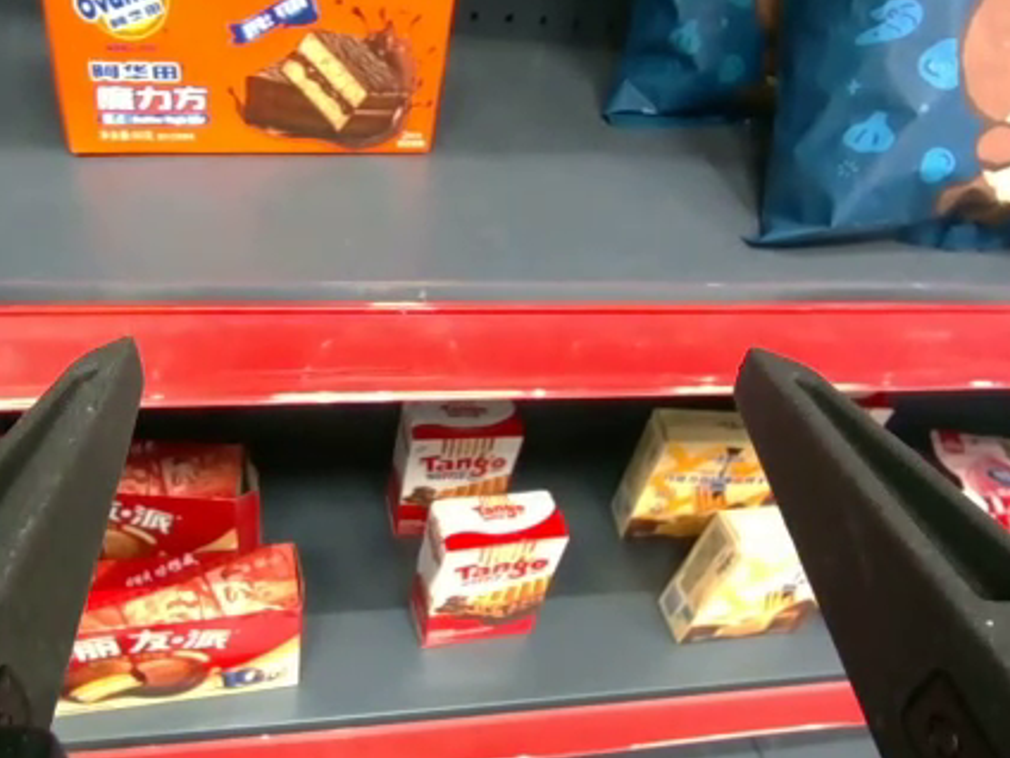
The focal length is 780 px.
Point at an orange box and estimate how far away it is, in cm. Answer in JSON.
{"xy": [220, 58], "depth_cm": 32.2}
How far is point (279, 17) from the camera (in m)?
0.315
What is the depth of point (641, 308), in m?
0.308
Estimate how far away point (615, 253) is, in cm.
32.7
